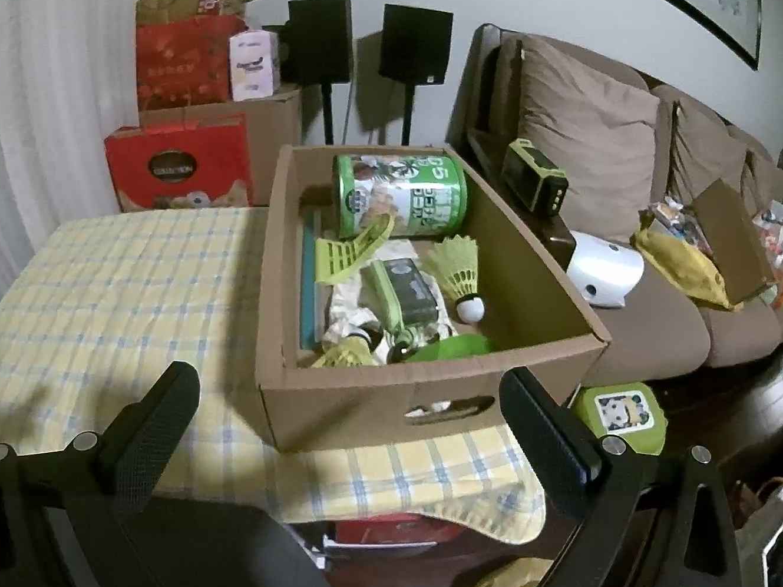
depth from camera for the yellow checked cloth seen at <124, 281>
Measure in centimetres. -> 36.7 centimetres from the camera.
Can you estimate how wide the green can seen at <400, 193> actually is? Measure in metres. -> About 0.094 metres, judging by the image.
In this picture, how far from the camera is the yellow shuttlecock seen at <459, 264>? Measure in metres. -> Roughly 0.346 metres from the viewpoint.
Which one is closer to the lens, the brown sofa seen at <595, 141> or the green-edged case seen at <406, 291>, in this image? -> The green-edged case is in front.
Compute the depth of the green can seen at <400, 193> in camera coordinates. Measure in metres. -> Looks like 0.386 metres.
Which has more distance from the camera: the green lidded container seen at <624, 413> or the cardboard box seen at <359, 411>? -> The farther one is the green lidded container.
